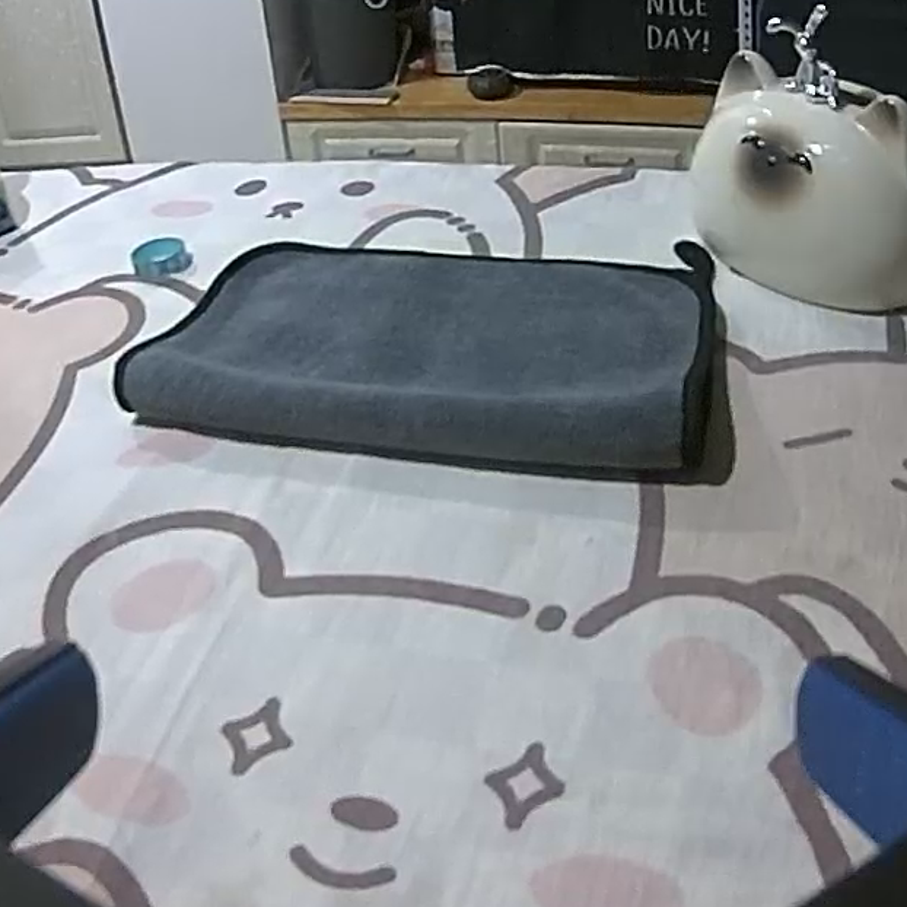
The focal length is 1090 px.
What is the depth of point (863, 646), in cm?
39.8
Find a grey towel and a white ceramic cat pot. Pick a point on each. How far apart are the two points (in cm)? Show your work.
Grey towel: pixel (365, 350), depth ≈ 58.0 cm
White ceramic cat pot: pixel (827, 193), depth ≈ 56.4 cm
Offset in the image plane ≈ 26.8 cm
Depth offset = 58.0 - 56.4 = 1.6 cm
Straight-line distance = √(offset in the image plane² + depth offset²) = √(26.8² + 1.6²) = 26.8 cm
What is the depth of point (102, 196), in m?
0.83
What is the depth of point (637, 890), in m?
0.33
